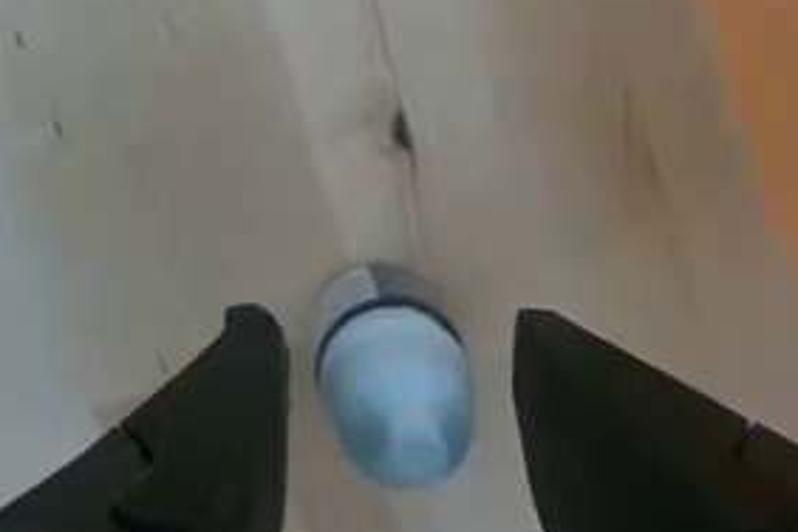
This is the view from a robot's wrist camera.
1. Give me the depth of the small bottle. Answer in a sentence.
It's 10.6 centimeters away.
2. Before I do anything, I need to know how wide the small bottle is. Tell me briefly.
Roughly 1.9 centimeters.
